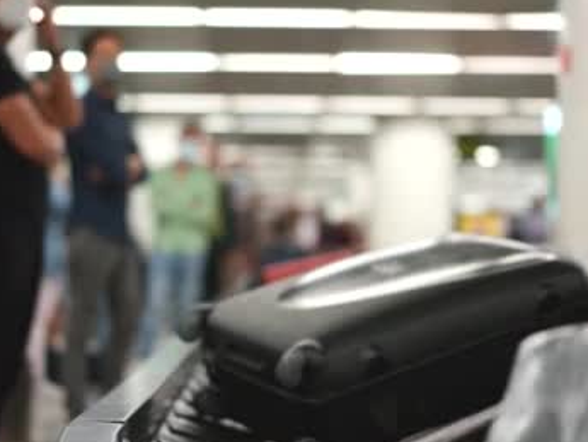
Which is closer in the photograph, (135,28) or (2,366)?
(2,366)

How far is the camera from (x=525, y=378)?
1166 millimetres

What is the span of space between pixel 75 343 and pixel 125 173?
73 cm

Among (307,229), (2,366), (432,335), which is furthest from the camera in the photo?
(307,229)

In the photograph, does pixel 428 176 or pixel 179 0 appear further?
pixel 428 176

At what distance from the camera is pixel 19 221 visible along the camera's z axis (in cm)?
368

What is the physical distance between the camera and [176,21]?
1590cm

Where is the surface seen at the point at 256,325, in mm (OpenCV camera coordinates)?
(-64, 177, 2401)

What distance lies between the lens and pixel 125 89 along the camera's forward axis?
22.7m

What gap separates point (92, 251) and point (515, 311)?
3.49 metres

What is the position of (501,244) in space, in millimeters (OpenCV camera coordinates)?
(381, 44, 2594)

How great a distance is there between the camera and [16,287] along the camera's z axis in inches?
145

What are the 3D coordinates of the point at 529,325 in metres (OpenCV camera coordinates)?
(0.38, 0.17, 2.30)

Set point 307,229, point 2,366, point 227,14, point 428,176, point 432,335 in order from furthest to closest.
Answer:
point 428,176 > point 227,14 > point 307,229 > point 2,366 > point 432,335

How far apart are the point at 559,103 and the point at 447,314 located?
345cm

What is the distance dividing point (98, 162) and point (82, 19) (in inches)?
417

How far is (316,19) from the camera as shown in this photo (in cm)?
1570

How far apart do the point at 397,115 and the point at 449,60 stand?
8.08 meters

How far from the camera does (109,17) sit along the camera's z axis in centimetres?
1585

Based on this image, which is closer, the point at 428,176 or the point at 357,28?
the point at 357,28

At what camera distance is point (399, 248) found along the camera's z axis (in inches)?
111

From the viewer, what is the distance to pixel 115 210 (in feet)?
18.6

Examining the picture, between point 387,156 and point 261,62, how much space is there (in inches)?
351
